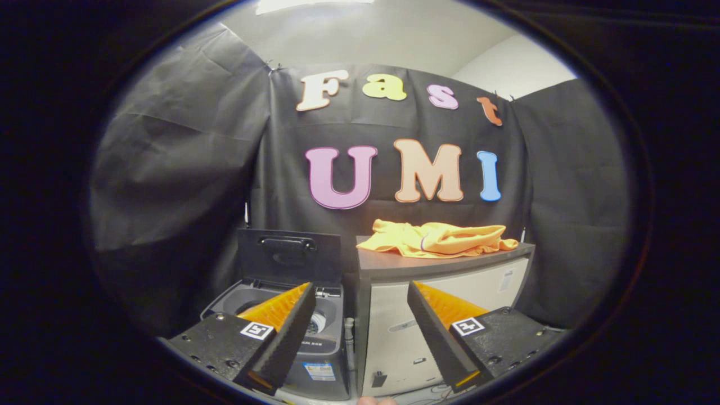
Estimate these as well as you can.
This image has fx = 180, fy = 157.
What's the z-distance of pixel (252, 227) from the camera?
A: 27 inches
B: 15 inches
A
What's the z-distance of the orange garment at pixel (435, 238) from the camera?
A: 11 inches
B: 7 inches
A
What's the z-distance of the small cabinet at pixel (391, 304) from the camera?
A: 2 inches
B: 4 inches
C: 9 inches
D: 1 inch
C
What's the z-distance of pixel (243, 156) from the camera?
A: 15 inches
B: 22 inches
B
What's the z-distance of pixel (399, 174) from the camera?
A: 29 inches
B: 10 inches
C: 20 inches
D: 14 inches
A
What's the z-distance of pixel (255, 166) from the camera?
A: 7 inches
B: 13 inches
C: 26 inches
C
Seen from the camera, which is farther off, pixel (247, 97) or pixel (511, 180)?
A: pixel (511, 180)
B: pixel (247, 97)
A
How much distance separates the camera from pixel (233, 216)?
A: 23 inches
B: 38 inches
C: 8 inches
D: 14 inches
A
